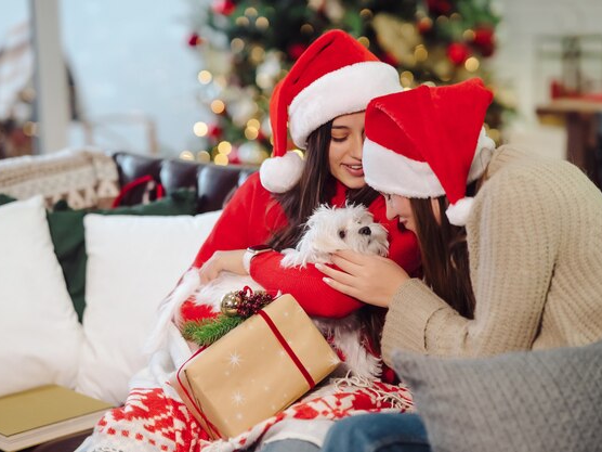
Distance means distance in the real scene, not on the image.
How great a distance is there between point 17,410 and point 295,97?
106cm

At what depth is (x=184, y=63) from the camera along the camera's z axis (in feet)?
18.7

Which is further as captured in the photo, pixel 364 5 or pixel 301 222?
pixel 364 5

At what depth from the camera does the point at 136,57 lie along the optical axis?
18.4ft

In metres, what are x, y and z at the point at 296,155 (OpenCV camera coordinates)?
(-0.01, -0.18, 2.05)

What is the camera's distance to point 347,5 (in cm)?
425

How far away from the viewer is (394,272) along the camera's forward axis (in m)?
1.70

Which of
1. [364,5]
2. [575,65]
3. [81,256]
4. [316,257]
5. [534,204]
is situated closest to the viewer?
[534,204]

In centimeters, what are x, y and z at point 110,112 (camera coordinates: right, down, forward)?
(-129, -77, 555)

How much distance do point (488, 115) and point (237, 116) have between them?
1442 mm

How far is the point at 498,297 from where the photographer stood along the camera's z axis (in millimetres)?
1430

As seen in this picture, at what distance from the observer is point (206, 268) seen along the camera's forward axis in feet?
6.55

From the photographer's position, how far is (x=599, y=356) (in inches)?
51.1

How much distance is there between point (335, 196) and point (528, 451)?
3.08 ft

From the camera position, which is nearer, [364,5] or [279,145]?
[279,145]

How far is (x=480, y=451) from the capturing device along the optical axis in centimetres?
124

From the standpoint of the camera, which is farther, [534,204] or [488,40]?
[488,40]

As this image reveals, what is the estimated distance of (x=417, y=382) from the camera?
4.29ft

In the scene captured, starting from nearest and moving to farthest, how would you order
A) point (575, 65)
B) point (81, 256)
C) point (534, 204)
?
point (534, 204), point (81, 256), point (575, 65)

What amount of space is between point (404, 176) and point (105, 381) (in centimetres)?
117

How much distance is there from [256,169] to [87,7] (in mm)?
3311

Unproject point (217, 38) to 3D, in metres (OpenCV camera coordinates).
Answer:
(-0.50, -1.12, 4.85)

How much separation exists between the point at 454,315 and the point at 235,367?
0.44m
